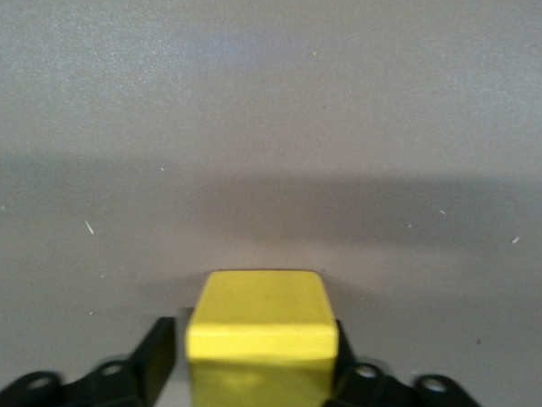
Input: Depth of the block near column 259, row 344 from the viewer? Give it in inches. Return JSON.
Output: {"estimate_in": 4}
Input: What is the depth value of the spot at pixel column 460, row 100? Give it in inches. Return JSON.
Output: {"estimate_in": 6}
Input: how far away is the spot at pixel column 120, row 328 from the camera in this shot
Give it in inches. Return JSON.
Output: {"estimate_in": 7}
